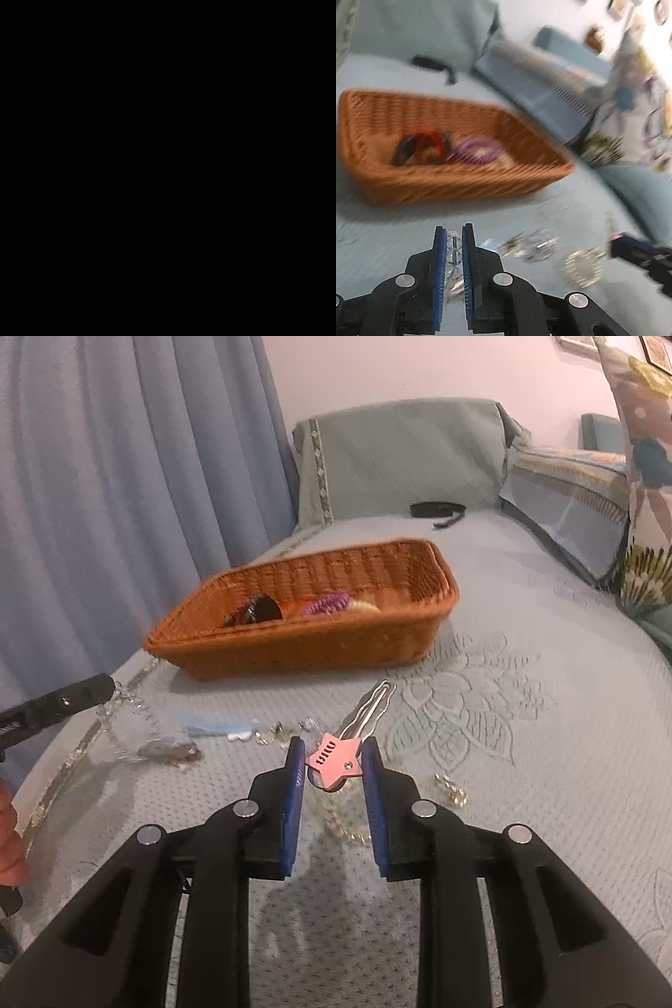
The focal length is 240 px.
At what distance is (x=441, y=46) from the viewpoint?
39.49 inches

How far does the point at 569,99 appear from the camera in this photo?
69.7 centimetres

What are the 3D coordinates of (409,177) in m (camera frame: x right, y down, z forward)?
(-0.070, 0.007, 0.172)

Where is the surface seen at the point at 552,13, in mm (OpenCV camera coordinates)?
(374, -1014, 1364)

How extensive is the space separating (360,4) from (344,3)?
7.2 centimetres

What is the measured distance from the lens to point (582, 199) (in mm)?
411

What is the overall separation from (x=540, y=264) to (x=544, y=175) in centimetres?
9.8

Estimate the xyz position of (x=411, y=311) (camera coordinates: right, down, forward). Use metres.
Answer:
(-0.027, 0.045, 0.062)

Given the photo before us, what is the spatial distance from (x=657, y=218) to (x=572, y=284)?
0.34 meters

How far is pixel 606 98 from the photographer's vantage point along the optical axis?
1.900ft

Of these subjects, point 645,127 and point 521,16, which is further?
point 521,16

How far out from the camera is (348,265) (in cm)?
14.8

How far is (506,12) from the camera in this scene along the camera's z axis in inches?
48.64

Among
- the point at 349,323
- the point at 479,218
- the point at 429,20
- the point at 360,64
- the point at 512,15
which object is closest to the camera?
the point at 349,323

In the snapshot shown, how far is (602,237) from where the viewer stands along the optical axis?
335mm

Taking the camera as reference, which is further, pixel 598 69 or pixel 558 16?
pixel 598 69

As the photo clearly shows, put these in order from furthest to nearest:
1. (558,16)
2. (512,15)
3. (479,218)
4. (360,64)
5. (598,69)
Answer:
1. (598,69)
2. (558,16)
3. (512,15)
4. (360,64)
5. (479,218)

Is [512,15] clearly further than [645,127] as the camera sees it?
Yes

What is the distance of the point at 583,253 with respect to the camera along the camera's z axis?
0.28 m

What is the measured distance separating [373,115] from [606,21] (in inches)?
78.41

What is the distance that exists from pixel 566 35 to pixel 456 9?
88.3 centimetres

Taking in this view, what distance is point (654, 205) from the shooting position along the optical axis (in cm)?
46.3

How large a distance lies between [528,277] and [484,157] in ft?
0.52
